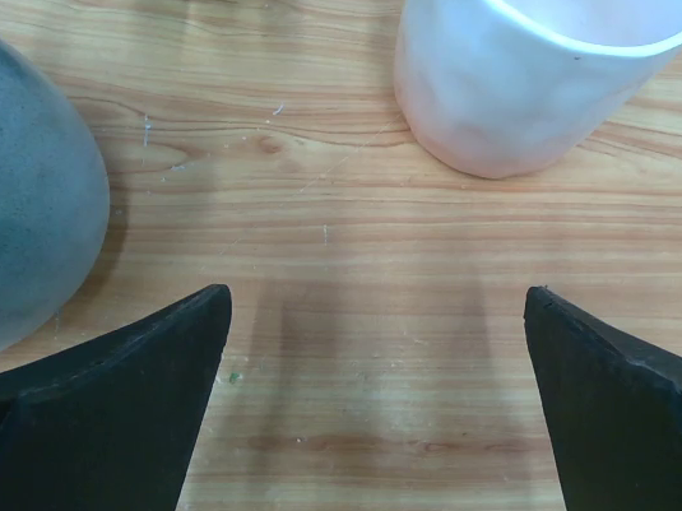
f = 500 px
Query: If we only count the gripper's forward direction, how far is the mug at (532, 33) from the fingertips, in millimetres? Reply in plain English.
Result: The approach-axis offset between the TCP and the mug at (532, 33) is 38 mm.
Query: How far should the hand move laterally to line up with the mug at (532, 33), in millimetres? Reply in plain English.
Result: To be in line with the mug at (532, 33), the fingertips should slide 41 mm right.
